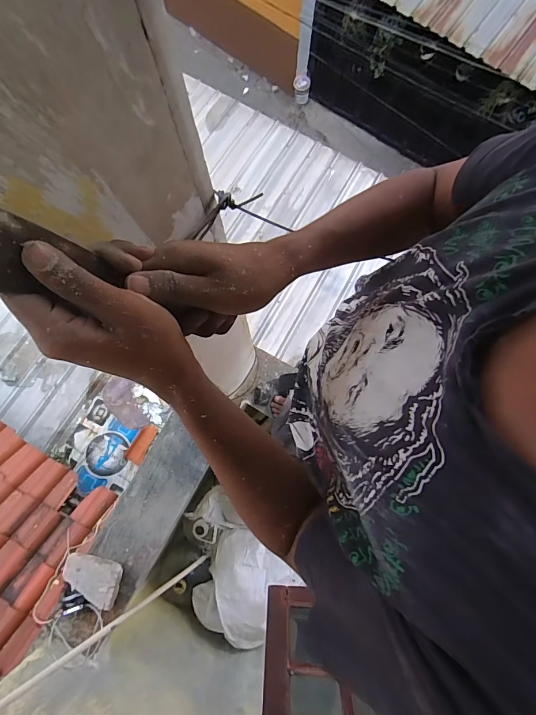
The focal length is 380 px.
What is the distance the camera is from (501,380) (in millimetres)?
208

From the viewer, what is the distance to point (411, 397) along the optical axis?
255 mm

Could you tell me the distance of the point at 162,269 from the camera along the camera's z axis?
264mm

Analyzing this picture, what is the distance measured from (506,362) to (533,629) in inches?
4.92

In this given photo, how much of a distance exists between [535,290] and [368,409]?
12.8 centimetres

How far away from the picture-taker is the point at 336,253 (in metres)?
0.364

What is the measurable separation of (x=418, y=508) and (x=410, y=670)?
84mm

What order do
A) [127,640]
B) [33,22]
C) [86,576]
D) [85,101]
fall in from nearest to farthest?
1. [33,22]
2. [85,101]
3. [86,576]
4. [127,640]

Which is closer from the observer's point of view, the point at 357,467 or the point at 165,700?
the point at 357,467

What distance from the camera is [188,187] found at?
1.203 feet

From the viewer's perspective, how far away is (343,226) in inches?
13.44

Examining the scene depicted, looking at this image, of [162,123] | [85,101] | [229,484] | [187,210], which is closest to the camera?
[85,101]

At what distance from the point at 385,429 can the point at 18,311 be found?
0.239 metres

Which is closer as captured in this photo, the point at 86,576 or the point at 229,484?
the point at 229,484

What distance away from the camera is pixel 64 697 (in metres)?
1.174

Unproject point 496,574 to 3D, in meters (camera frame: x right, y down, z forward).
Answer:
(0.109, 0.104, 0.181)

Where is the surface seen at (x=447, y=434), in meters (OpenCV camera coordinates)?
(0.104, 0.045, 0.221)

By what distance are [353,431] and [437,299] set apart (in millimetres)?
115

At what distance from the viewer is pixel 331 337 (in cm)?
46.6

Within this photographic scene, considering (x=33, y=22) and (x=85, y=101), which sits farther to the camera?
(x=85, y=101)

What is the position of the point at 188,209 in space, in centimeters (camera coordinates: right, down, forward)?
(-8.1, -15.1, 38.7)

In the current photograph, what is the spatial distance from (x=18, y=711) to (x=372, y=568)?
4.593ft

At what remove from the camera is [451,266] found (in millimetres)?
276
